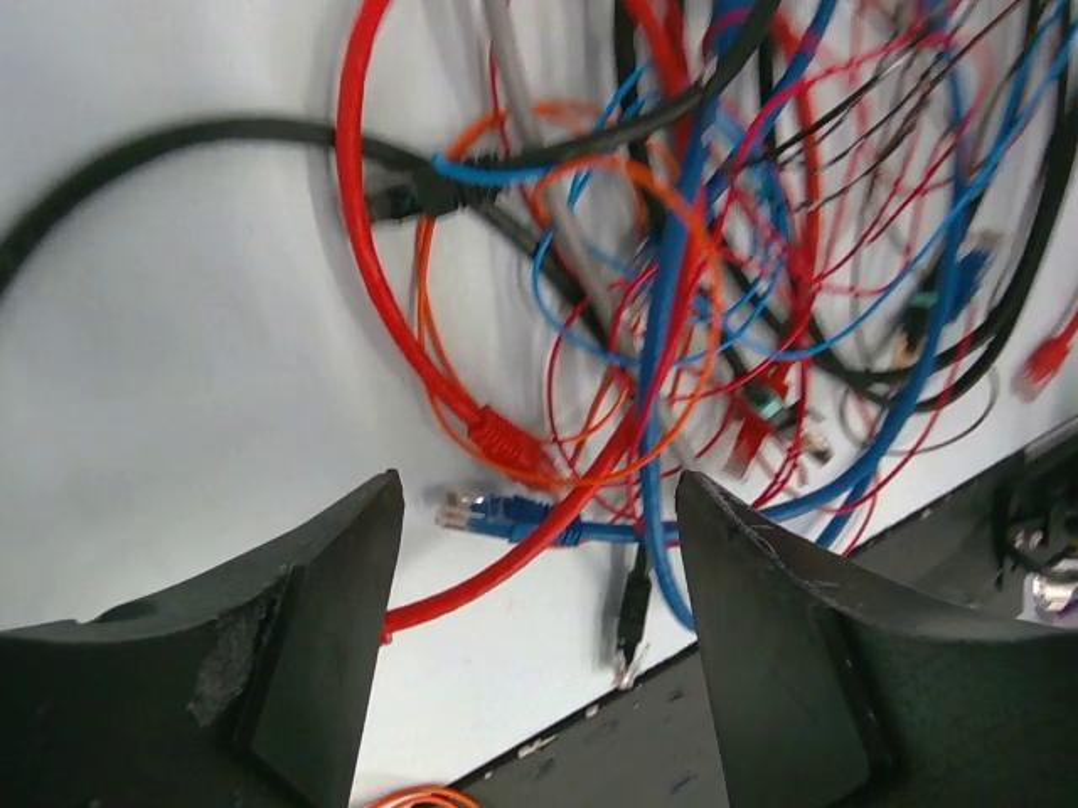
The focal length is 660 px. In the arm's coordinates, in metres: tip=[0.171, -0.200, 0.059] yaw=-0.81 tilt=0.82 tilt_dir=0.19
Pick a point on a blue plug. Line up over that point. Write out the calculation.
Blue plug: pixel (489, 514)
Where the gripper would land: (454, 439)
Error right in the image ≈ 0.008 m
Error up in the image ≈ -0.022 m
Image right, in the arm's axes = (cos(yaw), sin(yaw)) = (cos(-0.81), sin(-0.81)) = (0.689, -0.724)
Image up, in the arm's axes = (-sin(yaw), cos(yaw)) = (0.724, 0.689)
Move = error right × image right + error up × image up = 0.008 × (0.689, -0.724) + (-0.022) × (0.724, 0.689) = (-0.010, -0.021) m
New position = tip + move = (0.171, -0.200) + (-0.010, -0.021) = (0.161, -0.221) m
Length of the move = √((-0.010)² + (-0.021)²) = 0.023 m
Lined up before moving (within 0.02 m)? 0.023 ≥ 0.02, so no
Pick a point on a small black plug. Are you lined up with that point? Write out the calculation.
Small black plug: pixel (634, 606)
Where the gripper would land: (454, 439)
Error right in the image ≈ 0.065 m
Error up in the image ≈ -0.070 m
Image right, in the arm's axes = (cos(yaw), sin(yaw)) = (cos(-0.81), sin(-0.81)) = (0.689, -0.724)
Image up, in the arm's axes = (-sin(yaw), cos(yaw)) = (0.724, 0.689)
Move = error right × image right + error up × image up = 0.065 × (0.689, -0.724) + (-0.070) × (0.724, 0.689) = (-0.006, -0.095) m
New position = tip + move = (0.171, -0.200) + (-0.006, -0.095) = (0.165, -0.295) m
Length of the move = √((-0.006)² + (-0.095)²) = 0.095 m
Lined up (within 0.02 m)? 0.095 ≥ 0.02, so no
